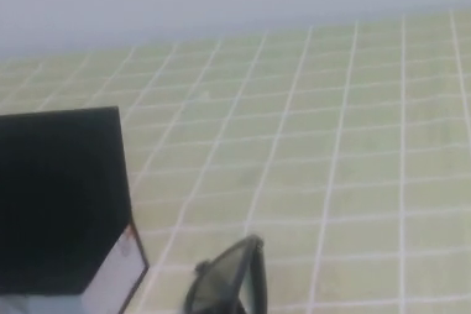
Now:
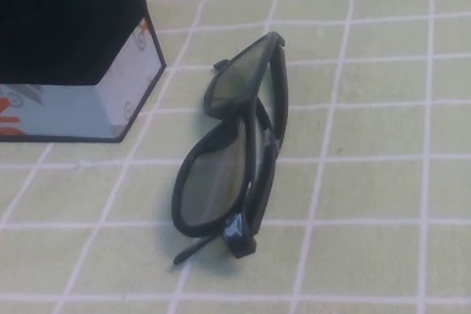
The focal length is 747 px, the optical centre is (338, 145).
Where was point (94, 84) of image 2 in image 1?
[79, 294]
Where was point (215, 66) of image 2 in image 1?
[197, 267]
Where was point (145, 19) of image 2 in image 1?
[130, 226]
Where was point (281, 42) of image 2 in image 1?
[260, 243]
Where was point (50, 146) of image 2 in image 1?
out of view
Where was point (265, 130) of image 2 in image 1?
out of view
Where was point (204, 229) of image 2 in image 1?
out of view
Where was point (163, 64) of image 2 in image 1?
[147, 266]
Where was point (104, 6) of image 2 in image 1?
[93, 216]
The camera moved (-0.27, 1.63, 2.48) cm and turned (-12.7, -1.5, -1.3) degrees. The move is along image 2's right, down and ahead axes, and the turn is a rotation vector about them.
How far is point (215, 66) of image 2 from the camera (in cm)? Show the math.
Same point in image 1: (197, 267)
Lens distortion: small
With the camera's turn undone = (197, 267) rotated by (12.7, 1.5, 1.3) degrees = (218, 97)
Disparity in y = 97 - 66 = 31 px
Pixels from centre = 97 - 145 = -48 px
Depth = (focal length × move down - pixels from centre × move ahead) / disparity = (747 × 1.63 - (-48) × 2.48) / 31 = (1217.61 - (-119.04)) / 31 = 1336.65 / 31 = 43.1 cm
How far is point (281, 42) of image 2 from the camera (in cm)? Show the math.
Same point in image 1: (260, 243)
Lens distortion: small
With the camera's turn undone = (260, 243) rotated by (12.7, 1.5, 1.3) degrees = (280, 75)
Disparity in y = 75 - 42 = 33 px
Pixels from centre = 75 - 145 = -70 px
Depth = (focal length × move down - pixels from centre × move ahead) / disparity = (747 × 1.63 - (-70) × 2.48) / 33 = (1217.61 - (-173.6)) / 33 = 1391.21 / 33 = 42.2 cm
